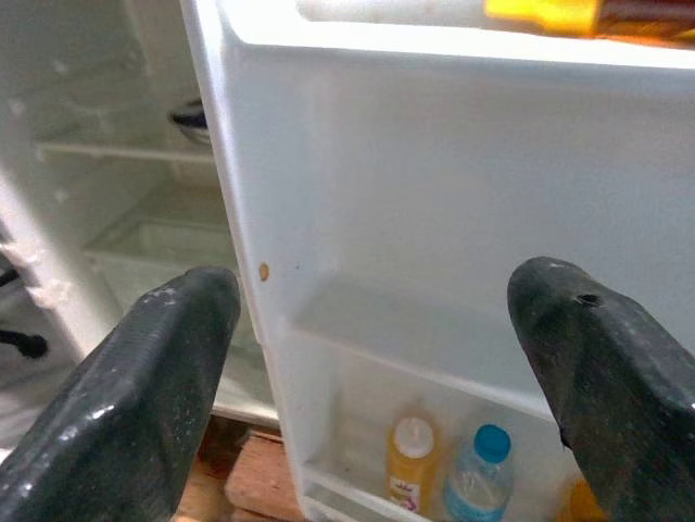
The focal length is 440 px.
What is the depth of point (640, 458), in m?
0.062
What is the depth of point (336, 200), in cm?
30.9
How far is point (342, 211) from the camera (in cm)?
31.4
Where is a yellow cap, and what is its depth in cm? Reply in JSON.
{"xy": [572, 16], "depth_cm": 18.4}
